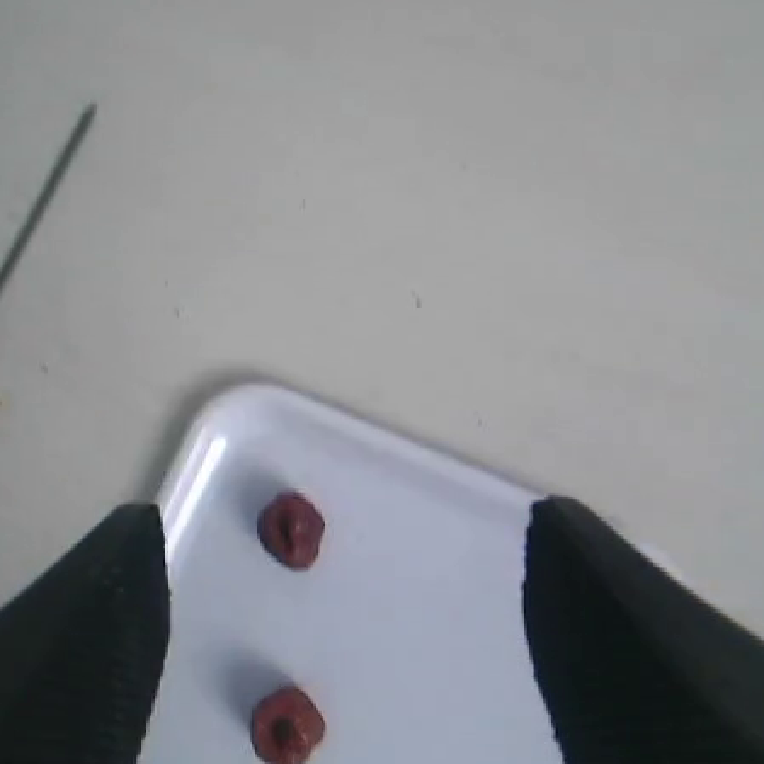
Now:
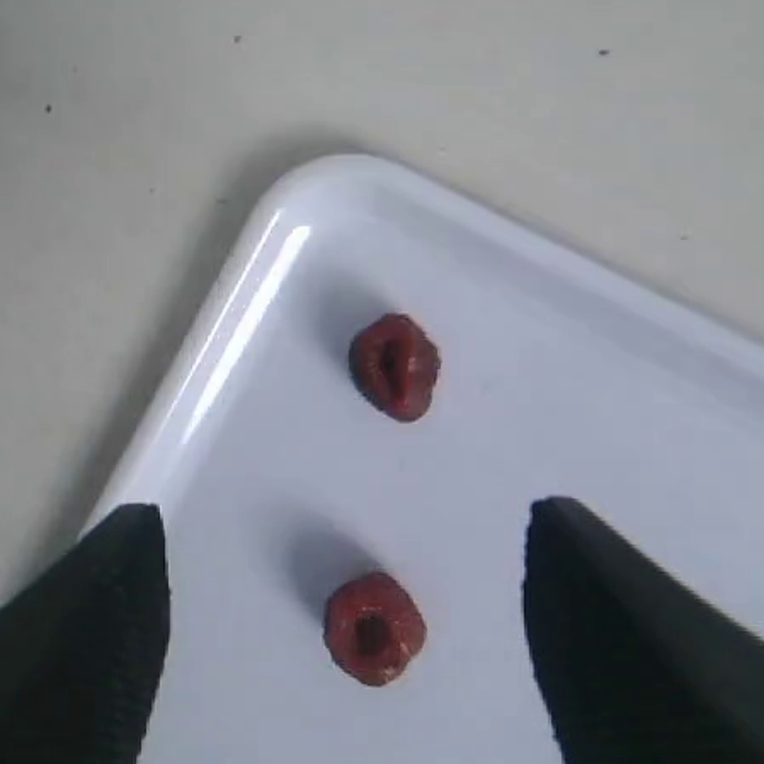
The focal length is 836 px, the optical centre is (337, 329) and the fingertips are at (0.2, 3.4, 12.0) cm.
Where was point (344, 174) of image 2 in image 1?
[253, 398]
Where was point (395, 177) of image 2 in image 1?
[285, 397]
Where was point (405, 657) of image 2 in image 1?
[308, 748]
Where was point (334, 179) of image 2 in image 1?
[245, 402]
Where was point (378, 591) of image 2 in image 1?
[288, 700]
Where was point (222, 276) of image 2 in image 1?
[168, 474]
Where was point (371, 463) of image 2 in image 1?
[280, 604]
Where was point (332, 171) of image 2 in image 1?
[244, 397]
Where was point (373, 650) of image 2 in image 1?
[284, 744]
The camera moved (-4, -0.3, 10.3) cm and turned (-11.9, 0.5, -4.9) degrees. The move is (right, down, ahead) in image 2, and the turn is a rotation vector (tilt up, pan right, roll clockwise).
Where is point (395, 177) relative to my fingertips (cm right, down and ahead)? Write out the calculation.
Match in image 1: (285, 397)
Lens distortion: small
With the camera's turn undone = (285, 397) rotated by (11.9, -0.5, 4.9) degrees = (279, 218)
Parallax in x = 279 - 395 = -116 px
Pixels from centre = 279 - 337 = -58 px
Depth = (focal length * move right - pixels from centre * move ahead) / parallax = (836 * (-4) - (-58) * 10.3) / (-116) = (-3344 - (-597.4)) / (-116) = -2746.6 / (-116) = 23.7 cm
Right of the camera = (x - centre x) * depth / focal length = (395 - 337) * 23.7 / 836 = 1.6 cm
Down from the camera = (y - centre y) * depth / focal length = (177 - 329) * 23.7 / 836 = -4.3 cm
From the fingertips = (right, down, depth) - fingertips = (1.6, -4.3, 23.7) - (0.2, 3.4, 12.0) = (1.4, -7.7, 11.7) cm
If I closed now, would that point be between the fingertips? no
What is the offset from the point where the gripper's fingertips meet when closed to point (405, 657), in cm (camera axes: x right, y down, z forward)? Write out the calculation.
Match in image 1: (308, 748)
Lens distortion: small
With the camera's turn undone = (308, 748) rotated by (11.9, -0.5, 4.9) degrees = (277, 545)
Parallax in x = 277 - 405 = -128 px
Pixels from centre = 277 - 337 = -60 px
Depth = (focal length * move right - pixels from centre * move ahead) / parallax = (836 * (-4) - (-60) * 10.3) / (-128) = (-3344 - (-618)) / (-128) = -2726 / (-128) = 21.3 cm
Right of the camera = (x - centre x) * depth / focal length = (405 - 337) * 21.3 / 836 = 1.7 cm
Down from the camera = (y - centre y) * depth / focal length = (657 - 329) * 21.3 / 836 = 8.4 cm
From the fingertips = (right, down, depth) - fingertips = (1.7, 8.4, 21.3) - (0.2, 3.4, 12.0) = (1.5, 5.0, 9.3) cm
If I closed now, would that point be between the fingertips? no
